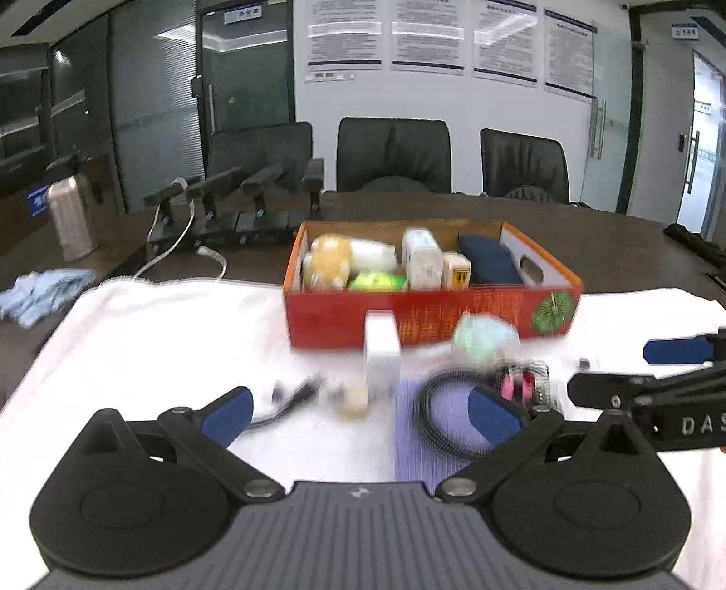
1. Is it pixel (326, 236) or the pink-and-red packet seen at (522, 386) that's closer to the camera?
That would be the pink-and-red packet seen at (522, 386).
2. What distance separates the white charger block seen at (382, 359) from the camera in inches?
It's 10.8in away.
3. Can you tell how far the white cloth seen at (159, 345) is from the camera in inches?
Roughly 13.7in.
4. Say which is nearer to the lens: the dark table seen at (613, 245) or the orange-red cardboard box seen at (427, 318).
Going with the orange-red cardboard box.
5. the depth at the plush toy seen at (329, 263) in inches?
It's roughly 16.6in from the lens.
